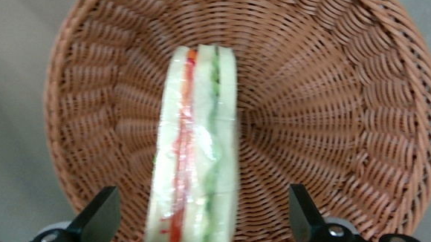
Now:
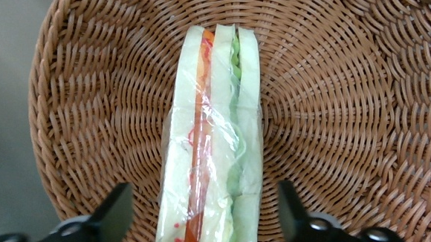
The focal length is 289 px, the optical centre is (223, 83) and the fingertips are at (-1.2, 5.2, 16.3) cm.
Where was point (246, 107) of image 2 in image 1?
[223, 119]
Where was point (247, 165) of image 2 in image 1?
[222, 169]
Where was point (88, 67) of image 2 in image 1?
[92, 85]
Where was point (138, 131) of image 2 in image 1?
[139, 137]
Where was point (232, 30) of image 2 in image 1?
[213, 49]
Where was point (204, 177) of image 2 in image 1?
[186, 180]
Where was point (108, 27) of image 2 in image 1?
[107, 49]
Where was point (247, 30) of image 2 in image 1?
[226, 48]
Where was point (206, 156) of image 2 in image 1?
[187, 162]
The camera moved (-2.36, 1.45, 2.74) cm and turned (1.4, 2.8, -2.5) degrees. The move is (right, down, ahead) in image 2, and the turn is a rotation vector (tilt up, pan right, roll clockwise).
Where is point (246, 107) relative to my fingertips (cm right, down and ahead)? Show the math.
Match in image 1: (223, 119)
Lens distortion: small
Corrected for the turn = (223, 119) rotated by (-1.4, -2.8, 2.5) degrees = (207, 126)
Parallax in x = 207 − 246 = -39 px
Pixels from centre = 207 − 223 = -16 px
Depth = (focal length × move right − pixels from centre × move ahead) / parallax = (289 × (-2.36) − (-16) × 2.74) / (-39) = (-682.04 − (-43.84)) / (-39) = -638.2 / (-39) = 16.4 cm
Right of the camera = (x − centre x) × depth / focal length = (246 − 223) × 16.4 / 289 = 1.3 cm
Down from the camera = (y − centre y) × depth / focal length = (107 − 83) × 16.4 / 289 = 1.4 cm
Offset = (right, down, depth) − fingertips = (1.3, 1.4, 16.4) − (-1.2, 5.2, 16.3) = (2.5, -3.8, 0.1) cm
Between the fingers? no
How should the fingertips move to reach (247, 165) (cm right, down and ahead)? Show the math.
Match in image 1: (222, 169)
Lens distortion: small
Corrected for the turn = (222, 169) rotated by (-1.4, -2.8, 2.5) degrees = (204, 176)
Parallax in x = 204 − 247 = -43 px
Pixels from centre = 204 − 223 = -19 px
Depth = (focal length × move right − pixels from centre × move ahead) / parallax = (289 × (-2.36) − (-19) × 2.74) / (-43) = (-682.04 − (-52.06)) / (-43) = -629.98 / (-43) = 14.7 cm
Right of the camera = (x − centre x) × depth / focal length = (247 − 223) × 14.7 / 289 = 1.2 cm
Down from the camera = (y − centre y) × depth / focal length = (165 − 83) × 14.7 / 289 = 4.2 cm
Offset = (right, down, depth) − fingertips = (1.2, 4.2, 14.7) − (-1.2, 5.2, 16.3) = (2.4, -1.0, -1.6) cm
Between the fingers? maybe
